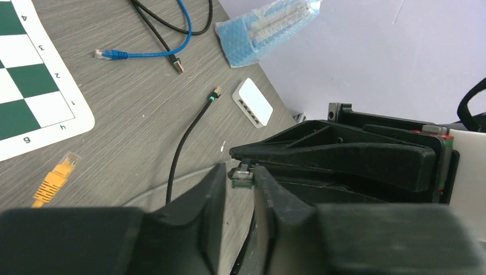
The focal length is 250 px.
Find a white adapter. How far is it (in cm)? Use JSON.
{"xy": [250, 100], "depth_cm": 56.2}
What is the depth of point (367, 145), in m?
0.141
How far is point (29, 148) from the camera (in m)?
0.271
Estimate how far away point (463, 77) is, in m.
0.543
